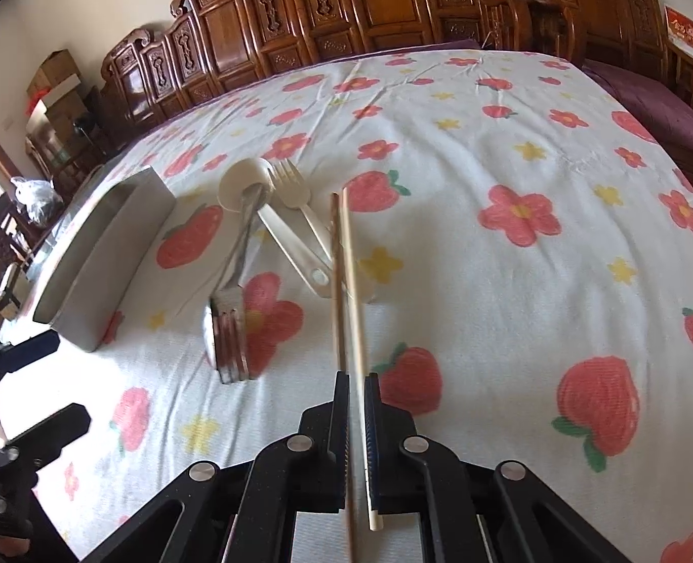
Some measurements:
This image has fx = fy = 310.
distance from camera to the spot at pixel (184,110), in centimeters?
About 128.3 centimeters
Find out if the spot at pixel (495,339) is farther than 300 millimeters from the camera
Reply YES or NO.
NO
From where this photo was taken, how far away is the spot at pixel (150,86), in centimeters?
About 120.3 centimeters
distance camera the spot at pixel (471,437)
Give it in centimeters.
About 11.2 centimeters
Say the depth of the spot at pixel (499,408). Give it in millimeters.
About 115 millimeters
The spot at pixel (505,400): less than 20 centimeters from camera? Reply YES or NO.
YES
